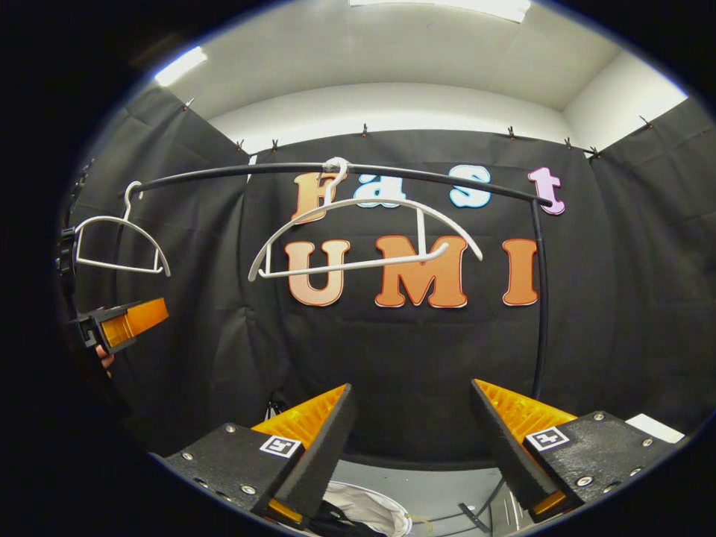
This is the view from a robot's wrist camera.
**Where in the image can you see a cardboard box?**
no cardboard box visible

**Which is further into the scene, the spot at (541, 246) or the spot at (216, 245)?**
the spot at (216, 245)

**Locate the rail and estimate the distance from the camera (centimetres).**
(432, 176), 37.7 centimetres

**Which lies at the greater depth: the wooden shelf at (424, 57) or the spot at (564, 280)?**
not visible

